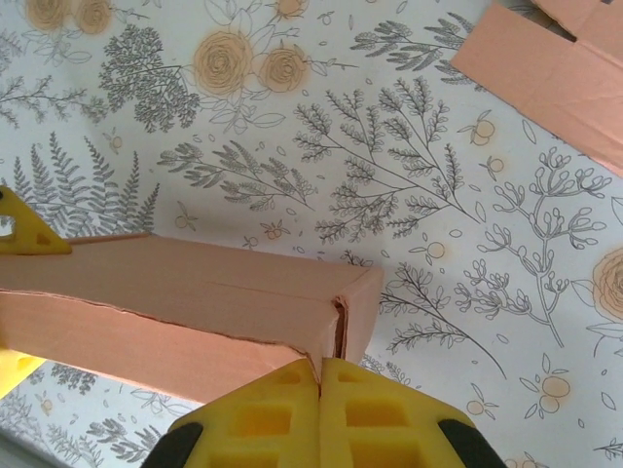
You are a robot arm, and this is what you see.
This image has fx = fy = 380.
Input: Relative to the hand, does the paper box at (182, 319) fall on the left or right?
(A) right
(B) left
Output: B
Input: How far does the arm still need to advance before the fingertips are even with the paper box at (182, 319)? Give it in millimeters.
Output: 15 mm.
